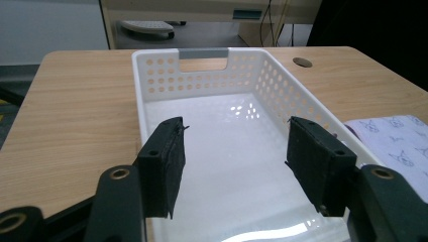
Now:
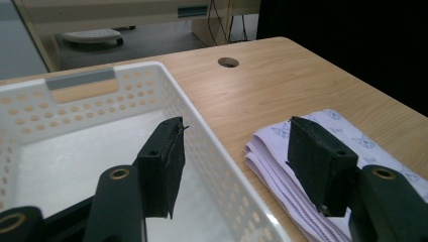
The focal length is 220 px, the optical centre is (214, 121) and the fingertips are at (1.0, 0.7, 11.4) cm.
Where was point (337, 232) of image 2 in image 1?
out of view
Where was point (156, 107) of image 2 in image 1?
[249, 89]
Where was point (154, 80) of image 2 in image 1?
[256, 65]
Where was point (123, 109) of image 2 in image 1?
[223, 86]
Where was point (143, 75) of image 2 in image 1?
[249, 58]
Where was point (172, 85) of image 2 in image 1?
[279, 69]
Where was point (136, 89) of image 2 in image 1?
[239, 70]
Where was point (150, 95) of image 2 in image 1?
[248, 78]
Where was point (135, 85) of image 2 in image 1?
[240, 66]
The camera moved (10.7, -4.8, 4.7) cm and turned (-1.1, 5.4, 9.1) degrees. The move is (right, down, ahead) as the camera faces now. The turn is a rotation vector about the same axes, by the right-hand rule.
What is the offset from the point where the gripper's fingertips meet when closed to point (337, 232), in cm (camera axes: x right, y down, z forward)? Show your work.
Same point in image 1: out of view, so can't triangulate
Depth by eye ≈ 21.4 cm
Right of the camera ≈ 12.1 cm
Down from the camera ≈ 11.0 cm
Offset = (right, down, depth) - fingertips = (12.1, 11.0, 21.4) - (1.0, 0.7, 11.4) = (11.1, 10.3, 10.0) cm
Would the fingertips close on that exact spot? no
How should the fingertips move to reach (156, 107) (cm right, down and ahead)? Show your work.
Same point in image 1: (249, 89)
Lens distortion: small
With the camera's turn undone = (249, 89) rotated by (1.1, -5.4, -9.1) degrees = (222, 82)
Shift in x = 222 - 156 = 66 px
Pixels from centre = 222 - 214 = 8 px
Depth = (focal length × move right - pixels from centre × move ahead) / shift = (220 × 10.7 - 8 × 4.7) / 66 = (2354 - 37.6) / 66 = 2316.4 / 66 = 35.1 cm
Right of the camera = (x - centre x) × depth / focal length = (156 - 214) × 35.1 / 220 = -9.3 cm
Down from the camera = (y - centre y) × depth / focal length = (107 - 121) × 35.1 / 220 = -2.2 cm
Offset = (right, down, depth) - fingertips = (-9.3, -2.2, 35.1) - (1.0, 0.7, 11.4) = (-10.3, -2.9, 23.7) cm
Would the fingertips close on that exact spot? no
